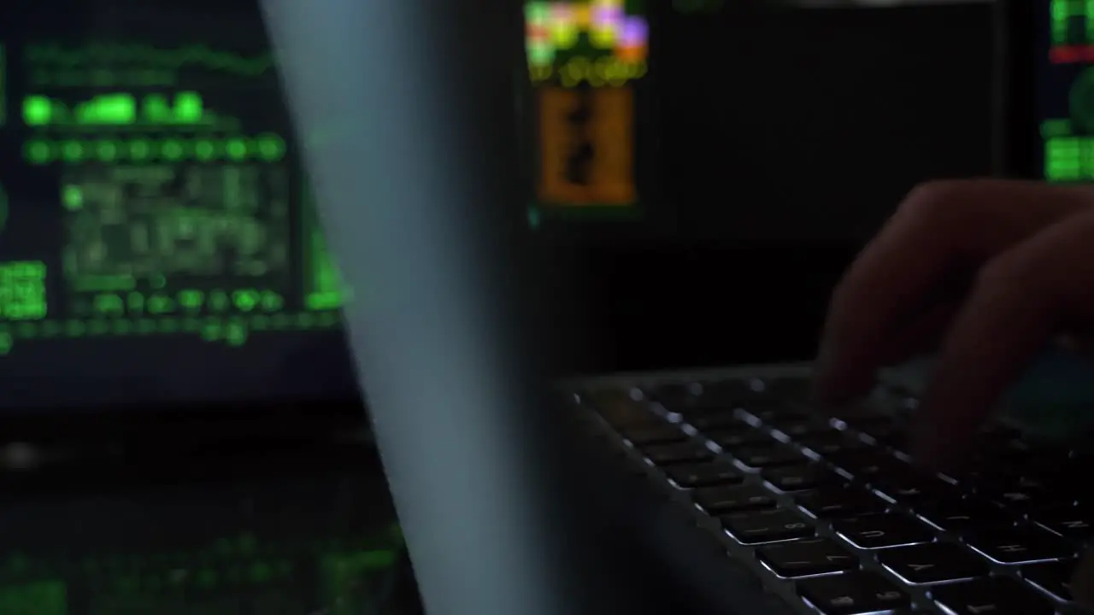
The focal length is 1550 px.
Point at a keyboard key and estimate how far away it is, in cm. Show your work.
Position in the image: (932, 563)
Endpoints: (878, 559), (987, 565)
Span in pixels = √((987 - 878)² + (565 - 559)²) = 109 px
Physical span ≈ 1.5 cm
Depth = focal length × physical span / span in pixels = 1550 × 1.5 / 109 = 21.3 cm
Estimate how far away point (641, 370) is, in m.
0.313
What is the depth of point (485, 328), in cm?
24.4
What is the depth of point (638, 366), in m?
0.313
